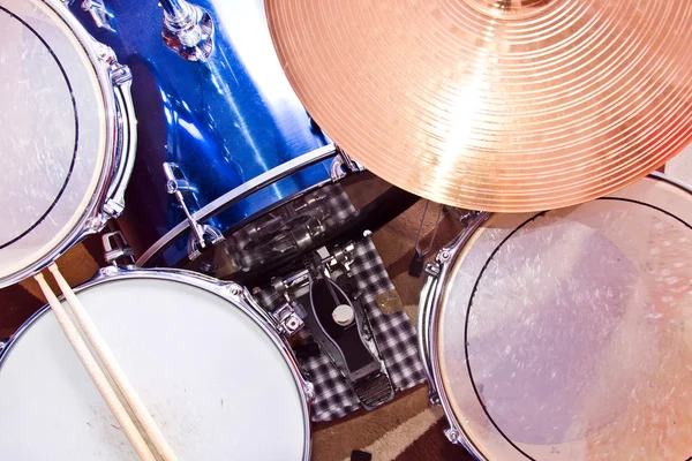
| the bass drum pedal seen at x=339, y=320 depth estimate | 130cm |
